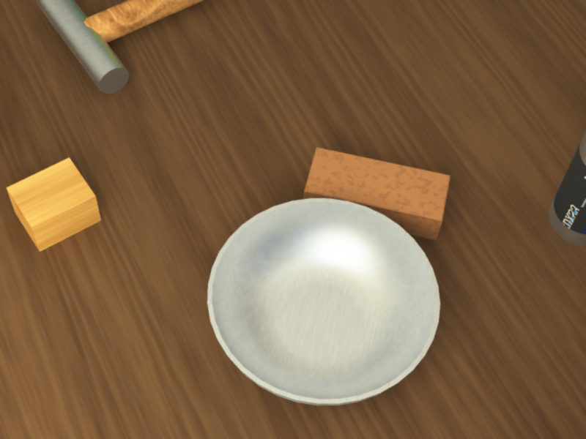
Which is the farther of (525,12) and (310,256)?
(525,12)

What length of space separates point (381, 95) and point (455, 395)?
26.3 centimetres

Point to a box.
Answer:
(381, 189)

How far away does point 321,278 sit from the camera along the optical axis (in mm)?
710

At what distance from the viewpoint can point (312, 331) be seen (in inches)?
27.05

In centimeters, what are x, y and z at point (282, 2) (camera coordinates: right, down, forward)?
(-0.9, -18.8, 86.2)

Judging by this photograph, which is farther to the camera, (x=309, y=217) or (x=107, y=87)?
(x=107, y=87)

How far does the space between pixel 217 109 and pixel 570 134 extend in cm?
28.3

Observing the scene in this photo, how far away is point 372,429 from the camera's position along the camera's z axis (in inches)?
25.76

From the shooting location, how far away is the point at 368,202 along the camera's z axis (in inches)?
28.26

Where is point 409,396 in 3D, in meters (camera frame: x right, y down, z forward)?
(0.078, 0.119, 0.668)

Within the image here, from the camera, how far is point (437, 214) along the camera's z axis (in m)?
0.71

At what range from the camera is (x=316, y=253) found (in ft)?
2.34

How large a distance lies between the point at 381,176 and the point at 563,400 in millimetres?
202

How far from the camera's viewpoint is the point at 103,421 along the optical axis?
650mm

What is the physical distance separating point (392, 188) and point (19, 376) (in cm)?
29.1

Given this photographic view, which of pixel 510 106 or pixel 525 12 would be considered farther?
pixel 525 12

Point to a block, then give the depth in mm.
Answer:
(54,204), 702 mm

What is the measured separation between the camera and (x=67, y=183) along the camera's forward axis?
712mm
